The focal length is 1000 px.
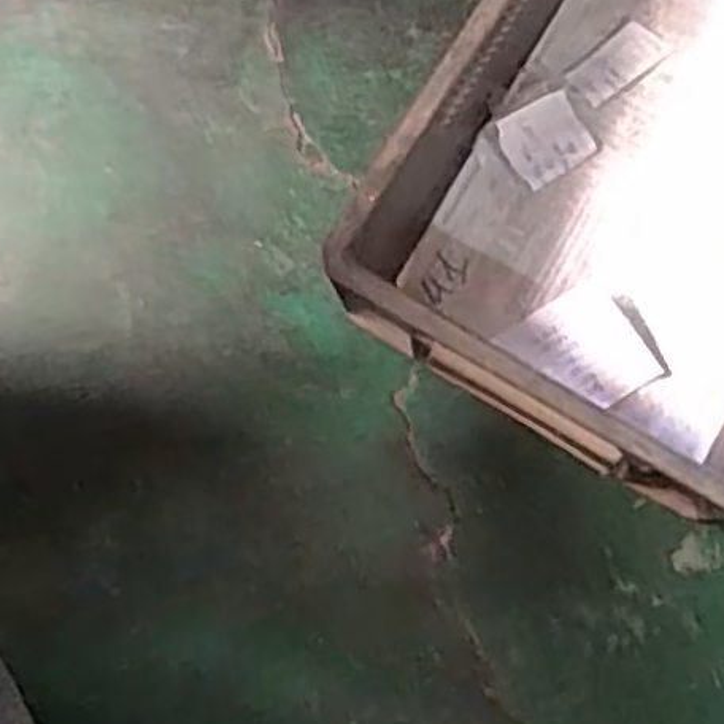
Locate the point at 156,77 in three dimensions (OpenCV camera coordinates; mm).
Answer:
(-128, -179, 638)

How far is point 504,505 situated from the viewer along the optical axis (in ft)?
1.902

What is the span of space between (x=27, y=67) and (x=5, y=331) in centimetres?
16.7

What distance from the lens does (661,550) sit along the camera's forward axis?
1.833 feet

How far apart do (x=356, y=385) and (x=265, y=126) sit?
0.566ft

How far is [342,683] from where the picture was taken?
0.564 meters

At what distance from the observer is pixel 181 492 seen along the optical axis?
58.8 cm

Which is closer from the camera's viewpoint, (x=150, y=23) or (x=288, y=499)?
(x=288, y=499)

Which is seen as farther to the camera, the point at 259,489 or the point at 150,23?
the point at 150,23

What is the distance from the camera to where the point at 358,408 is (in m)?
0.591

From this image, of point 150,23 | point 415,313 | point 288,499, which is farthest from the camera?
point 150,23

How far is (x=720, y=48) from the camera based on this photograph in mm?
614

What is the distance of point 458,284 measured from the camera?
1.946 feet

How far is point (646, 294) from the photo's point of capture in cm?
58.6

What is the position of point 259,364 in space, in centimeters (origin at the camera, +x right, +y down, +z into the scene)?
(-5.9, 0.1, 60.3)

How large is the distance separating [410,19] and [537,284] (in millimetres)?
191

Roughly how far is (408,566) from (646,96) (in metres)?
0.322

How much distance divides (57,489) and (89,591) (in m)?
0.060

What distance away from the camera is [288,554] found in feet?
1.906

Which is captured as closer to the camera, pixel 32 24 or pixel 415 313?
pixel 415 313

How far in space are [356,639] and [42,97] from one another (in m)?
0.380

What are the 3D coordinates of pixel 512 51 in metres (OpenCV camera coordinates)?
(0.091, -0.189, 0.597)

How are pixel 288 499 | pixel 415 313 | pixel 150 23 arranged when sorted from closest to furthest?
pixel 415 313, pixel 288 499, pixel 150 23
